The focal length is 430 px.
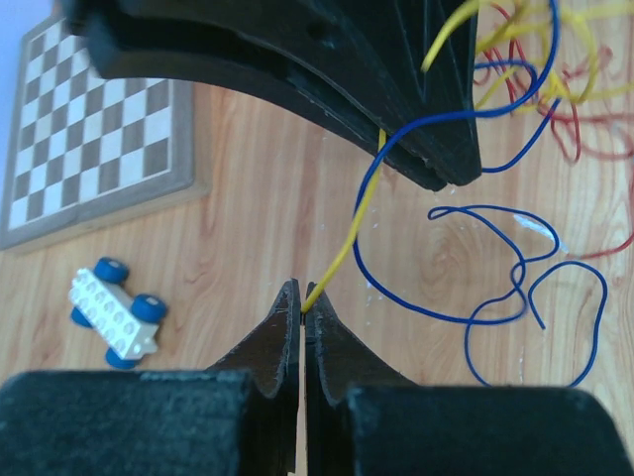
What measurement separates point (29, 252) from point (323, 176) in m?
0.37

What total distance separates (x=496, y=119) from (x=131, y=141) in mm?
310

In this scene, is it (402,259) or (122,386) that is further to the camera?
(402,259)

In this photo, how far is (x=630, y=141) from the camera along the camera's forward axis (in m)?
0.23

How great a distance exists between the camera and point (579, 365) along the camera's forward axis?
0.733 ft

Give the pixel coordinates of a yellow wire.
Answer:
(346, 244)

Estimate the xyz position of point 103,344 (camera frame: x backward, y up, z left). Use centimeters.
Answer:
(-38.8, -9.8, 19.7)

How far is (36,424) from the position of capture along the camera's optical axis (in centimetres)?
3.1

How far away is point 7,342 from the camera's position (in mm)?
457

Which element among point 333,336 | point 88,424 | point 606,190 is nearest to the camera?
point 88,424

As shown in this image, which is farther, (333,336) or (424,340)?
(424,340)

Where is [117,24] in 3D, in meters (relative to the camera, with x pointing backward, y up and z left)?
(-0.095, 0.048, 0.045)

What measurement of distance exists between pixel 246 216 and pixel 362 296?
11.8 centimetres

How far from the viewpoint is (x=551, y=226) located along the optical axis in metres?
0.24

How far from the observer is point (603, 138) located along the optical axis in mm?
241

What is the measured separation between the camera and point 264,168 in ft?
1.14

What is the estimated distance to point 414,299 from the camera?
270 mm

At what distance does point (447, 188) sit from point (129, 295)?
0.29 m
